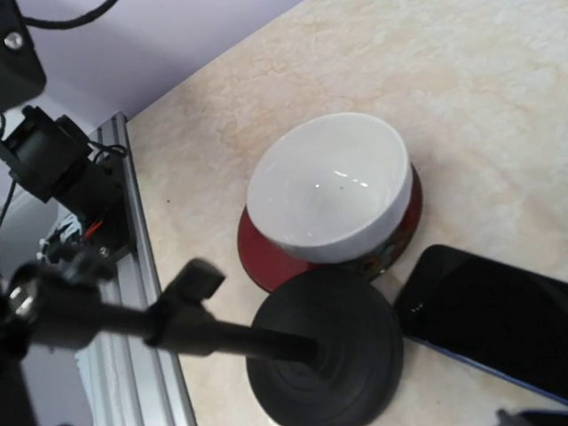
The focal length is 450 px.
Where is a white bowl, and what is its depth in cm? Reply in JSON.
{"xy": [328, 195], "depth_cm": 35.8}
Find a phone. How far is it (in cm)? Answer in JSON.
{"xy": [493, 315], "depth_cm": 26.4}
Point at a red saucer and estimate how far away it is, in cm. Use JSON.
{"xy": [269, 266], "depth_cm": 35.4}
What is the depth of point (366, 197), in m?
0.347
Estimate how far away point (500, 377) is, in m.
0.243
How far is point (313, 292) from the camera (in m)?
0.295
